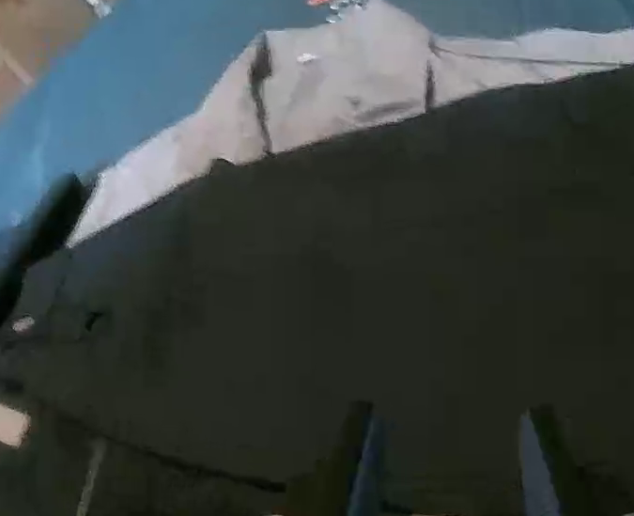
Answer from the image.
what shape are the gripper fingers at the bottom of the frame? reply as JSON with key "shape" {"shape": "narrow and tapered"}
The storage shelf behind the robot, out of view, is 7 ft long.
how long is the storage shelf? 7 ft
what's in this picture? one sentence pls A wrist camera view of two gripper fingers over a large dark piece of fabric that looks like clothing, with a pale fabric item behind it on a blue surface.
Would the dark garment at (451, 249) be farther from the viewpoint than the spot at pixel (605, 365)? Yes.
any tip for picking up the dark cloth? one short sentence Pinch it gently at an edge and lift slowly so it doesn't bunch up.
